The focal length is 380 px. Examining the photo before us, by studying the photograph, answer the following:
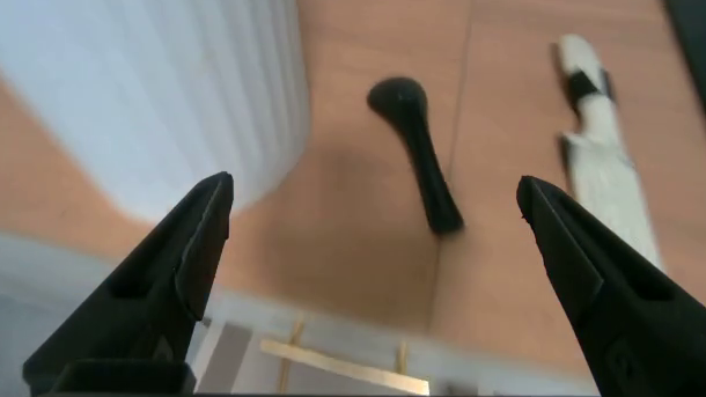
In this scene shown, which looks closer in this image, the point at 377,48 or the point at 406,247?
the point at 406,247

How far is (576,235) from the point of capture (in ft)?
0.32

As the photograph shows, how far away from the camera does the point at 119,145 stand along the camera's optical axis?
0.18 m

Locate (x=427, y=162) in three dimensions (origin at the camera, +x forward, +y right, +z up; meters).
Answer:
(0.262, 0.052, 0.025)

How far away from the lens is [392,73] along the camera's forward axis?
0.33m

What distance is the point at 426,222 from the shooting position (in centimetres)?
24.9

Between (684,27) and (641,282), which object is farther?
(684,27)

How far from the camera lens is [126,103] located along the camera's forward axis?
0.519ft

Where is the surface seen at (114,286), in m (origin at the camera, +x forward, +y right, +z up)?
(0.078, -0.050, -0.018)

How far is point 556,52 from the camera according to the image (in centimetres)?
35.7

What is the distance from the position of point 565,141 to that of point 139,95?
273 mm

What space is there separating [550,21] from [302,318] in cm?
38.9

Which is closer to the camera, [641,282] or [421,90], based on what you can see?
[641,282]

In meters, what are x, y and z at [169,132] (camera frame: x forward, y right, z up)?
(0.179, -0.088, 0.032)

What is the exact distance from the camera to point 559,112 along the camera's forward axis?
30.9cm

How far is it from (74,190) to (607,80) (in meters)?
0.43

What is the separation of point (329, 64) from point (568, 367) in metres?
0.28

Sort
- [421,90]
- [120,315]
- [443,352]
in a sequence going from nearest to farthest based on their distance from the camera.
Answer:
[120,315] < [443,352] < [421,90]

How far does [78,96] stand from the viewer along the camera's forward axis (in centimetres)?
15.3

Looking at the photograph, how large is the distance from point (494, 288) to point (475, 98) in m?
0.17

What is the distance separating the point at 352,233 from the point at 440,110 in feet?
0.44

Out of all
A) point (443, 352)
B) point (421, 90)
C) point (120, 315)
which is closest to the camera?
point (120, 315)

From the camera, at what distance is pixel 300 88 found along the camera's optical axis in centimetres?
24.8
